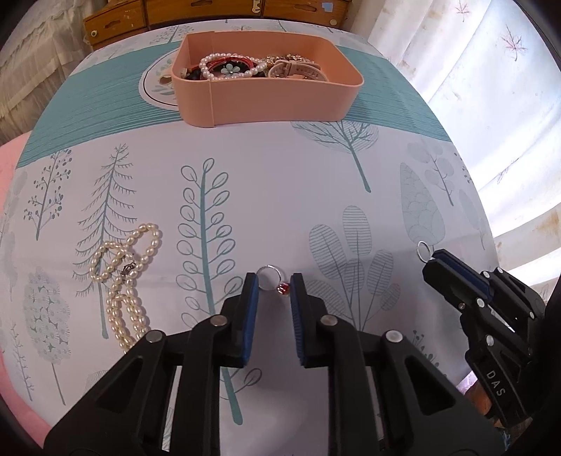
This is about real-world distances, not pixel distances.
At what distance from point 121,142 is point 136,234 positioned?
0.325ft

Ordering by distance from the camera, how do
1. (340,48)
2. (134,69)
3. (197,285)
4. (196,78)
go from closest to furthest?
(197,285), (196,78), (134,69), (340,48)

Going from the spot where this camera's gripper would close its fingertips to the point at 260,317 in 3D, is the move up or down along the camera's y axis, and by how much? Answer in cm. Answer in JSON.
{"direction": "down", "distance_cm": 2.5}

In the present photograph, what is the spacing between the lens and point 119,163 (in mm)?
147

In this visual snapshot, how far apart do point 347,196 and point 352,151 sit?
0.164 feet

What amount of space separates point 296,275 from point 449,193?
209 millimetres

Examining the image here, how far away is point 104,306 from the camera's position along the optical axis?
10.7 cm

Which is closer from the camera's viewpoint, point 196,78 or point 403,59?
point 196,78

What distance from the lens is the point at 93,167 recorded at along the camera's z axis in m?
0.142

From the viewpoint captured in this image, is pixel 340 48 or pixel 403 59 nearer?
pixel 340 48

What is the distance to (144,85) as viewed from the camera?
188 millimetres

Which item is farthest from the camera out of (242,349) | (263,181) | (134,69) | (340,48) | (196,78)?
(340,48)

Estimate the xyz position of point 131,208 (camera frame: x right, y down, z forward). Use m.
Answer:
(-0.107, -0.009, 0.135)

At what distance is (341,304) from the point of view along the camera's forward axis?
0.131 metres

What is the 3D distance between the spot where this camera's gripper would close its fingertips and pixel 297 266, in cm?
1.7

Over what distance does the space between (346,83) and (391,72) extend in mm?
207

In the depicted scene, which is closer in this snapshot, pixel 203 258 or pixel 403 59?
pixel 203 258

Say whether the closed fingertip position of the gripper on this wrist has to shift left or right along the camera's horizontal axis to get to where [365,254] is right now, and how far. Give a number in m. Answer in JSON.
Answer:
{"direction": "right", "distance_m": 0.066}

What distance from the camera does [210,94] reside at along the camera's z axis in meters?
0.138

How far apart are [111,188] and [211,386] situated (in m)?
0.165

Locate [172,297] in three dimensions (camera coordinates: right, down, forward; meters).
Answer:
(-0.065, 0.048, 0.119)

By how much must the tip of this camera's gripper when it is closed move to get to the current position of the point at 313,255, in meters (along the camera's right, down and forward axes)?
(0.026, -0.011, 0.011)

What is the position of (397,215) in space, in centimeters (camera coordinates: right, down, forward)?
(10.4, -0.4, 16.3)

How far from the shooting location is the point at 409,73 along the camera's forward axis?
383 millimetres

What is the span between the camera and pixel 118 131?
160 mm

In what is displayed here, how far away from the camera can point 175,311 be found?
116 mm

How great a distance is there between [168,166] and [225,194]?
54 millimetres
